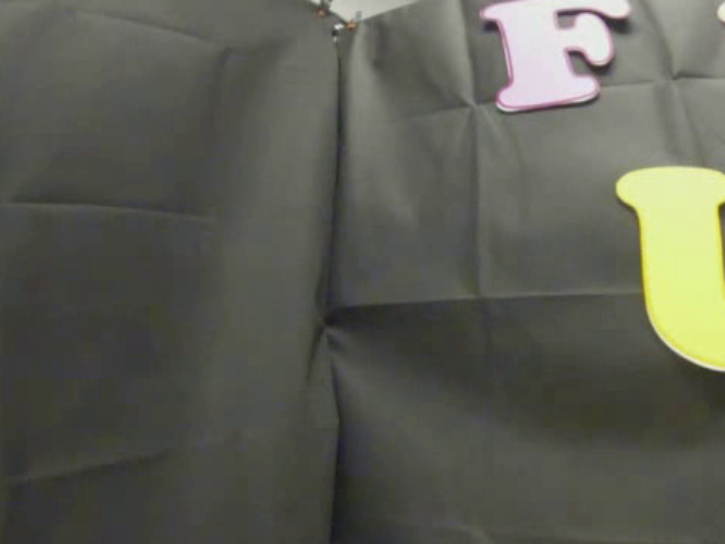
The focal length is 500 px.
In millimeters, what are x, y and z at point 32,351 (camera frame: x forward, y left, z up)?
(534, 436, -91)

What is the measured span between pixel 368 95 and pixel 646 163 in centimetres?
62.8

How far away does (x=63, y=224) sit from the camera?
0.60 meters

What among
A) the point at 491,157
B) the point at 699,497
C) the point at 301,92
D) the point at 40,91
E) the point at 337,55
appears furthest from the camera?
the point at 337,55

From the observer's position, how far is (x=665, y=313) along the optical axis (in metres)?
0.58

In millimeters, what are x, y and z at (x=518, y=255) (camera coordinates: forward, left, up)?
(744, -243, 36)

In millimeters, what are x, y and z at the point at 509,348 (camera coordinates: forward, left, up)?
(709, -223, -127)

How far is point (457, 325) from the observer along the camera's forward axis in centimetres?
76.8

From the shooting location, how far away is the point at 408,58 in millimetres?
1028

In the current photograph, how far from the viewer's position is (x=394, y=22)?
1.09 metres

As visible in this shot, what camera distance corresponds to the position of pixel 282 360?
2.745ft

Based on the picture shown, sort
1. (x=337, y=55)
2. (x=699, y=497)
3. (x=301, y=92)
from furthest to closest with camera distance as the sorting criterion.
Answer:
(x=337, y=55)
(x=301, y=92)
(x=699, y=497)

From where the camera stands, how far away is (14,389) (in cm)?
50.0

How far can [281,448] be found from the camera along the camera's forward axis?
786 mm

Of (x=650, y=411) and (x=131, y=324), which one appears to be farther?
(x=131, y=324)

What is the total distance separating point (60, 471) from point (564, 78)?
1.07m

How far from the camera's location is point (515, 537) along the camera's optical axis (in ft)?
2.04

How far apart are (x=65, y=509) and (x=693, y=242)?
0.97 m

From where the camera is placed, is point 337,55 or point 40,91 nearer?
point 40,91

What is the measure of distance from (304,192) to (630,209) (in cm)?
59.8

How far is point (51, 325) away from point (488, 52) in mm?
951

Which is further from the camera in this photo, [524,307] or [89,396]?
[524,307]

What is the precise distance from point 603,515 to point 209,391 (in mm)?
641
